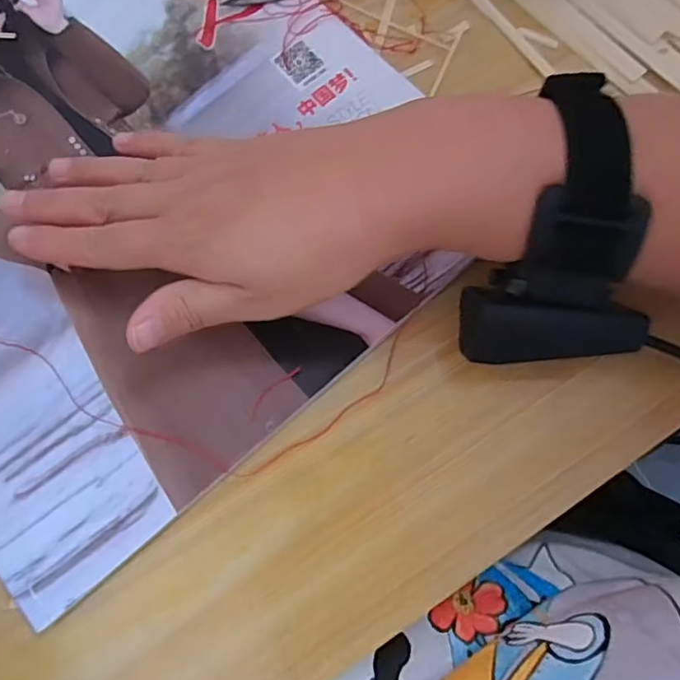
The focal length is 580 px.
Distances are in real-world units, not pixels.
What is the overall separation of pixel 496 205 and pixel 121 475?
0.612 feet

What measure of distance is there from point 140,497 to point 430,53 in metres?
0.27

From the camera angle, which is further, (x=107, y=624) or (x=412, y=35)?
(x=412, y=35)

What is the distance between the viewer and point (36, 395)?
25.4 cm

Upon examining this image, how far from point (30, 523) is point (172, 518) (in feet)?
0.19

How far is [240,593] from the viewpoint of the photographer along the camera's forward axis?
245mm

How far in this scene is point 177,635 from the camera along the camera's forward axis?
9.44 inches

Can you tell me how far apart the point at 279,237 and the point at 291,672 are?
175mm

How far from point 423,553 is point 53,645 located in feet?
0.52

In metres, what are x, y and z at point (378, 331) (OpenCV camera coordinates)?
(0.017, -0.004, 0.267)

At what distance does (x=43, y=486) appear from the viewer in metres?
0.24

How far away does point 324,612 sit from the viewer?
248 millimetres

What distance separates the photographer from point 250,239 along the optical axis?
0.710 feet

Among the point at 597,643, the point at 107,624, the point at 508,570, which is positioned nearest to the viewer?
the point at 597,643

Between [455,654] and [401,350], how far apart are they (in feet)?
0.43

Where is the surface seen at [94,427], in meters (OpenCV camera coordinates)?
(-0.108, 0.038, 0.253)

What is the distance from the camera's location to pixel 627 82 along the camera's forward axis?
0.31m

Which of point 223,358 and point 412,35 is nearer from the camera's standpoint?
point 223,358

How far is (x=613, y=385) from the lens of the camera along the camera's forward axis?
0.28 meters

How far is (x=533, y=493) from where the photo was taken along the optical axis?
26.3cm

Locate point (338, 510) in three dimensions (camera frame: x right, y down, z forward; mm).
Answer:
(-1, 74, 258)

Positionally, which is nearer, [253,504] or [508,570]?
[253,504]

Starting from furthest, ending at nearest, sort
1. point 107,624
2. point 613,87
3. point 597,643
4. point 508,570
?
point 613,87
point 508,570
point 107,624
point 597,643
